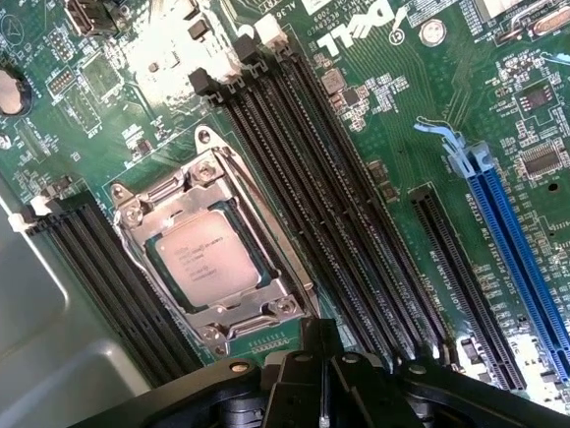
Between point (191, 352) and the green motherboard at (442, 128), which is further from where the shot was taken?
Point (191, 352)
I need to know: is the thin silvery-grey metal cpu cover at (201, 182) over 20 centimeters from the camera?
No
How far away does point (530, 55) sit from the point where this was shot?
12.1 centimeters
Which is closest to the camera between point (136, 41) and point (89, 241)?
Point (136, 41)
